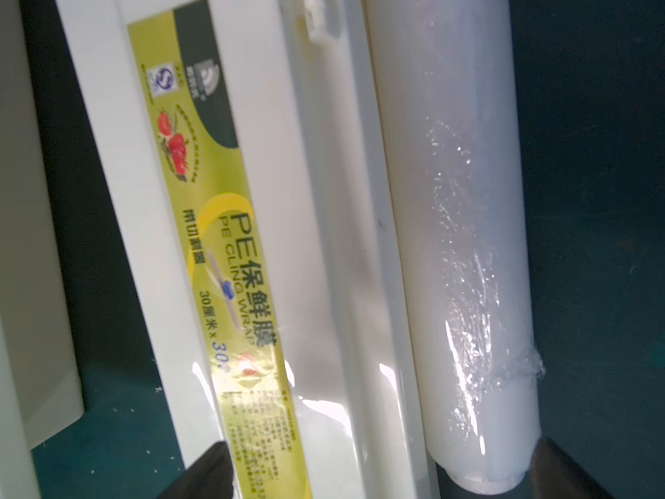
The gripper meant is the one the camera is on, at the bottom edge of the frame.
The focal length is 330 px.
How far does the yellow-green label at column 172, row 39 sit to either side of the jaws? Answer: 62 mm left.
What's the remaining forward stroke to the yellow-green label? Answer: Roughly 58 mm.
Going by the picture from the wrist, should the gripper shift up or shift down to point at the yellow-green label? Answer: Up.
